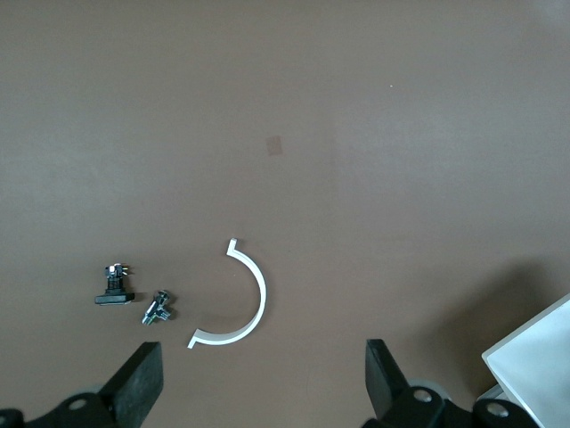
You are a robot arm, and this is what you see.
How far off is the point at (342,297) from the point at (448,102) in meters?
Approximately 0.370 m.
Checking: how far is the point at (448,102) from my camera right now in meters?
Approximately 0.570 m.
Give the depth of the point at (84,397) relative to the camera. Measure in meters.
Approximately 0.106 m.
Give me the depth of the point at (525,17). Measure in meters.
Approximately 0.562 m.
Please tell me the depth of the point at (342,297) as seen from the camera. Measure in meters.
Approximately 0.589 m.
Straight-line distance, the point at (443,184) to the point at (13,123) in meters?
Approximately 0.712 m.
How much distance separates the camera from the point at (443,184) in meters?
Approximately 0.580 m.
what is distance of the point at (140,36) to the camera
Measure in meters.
Approximately 0.549 m.
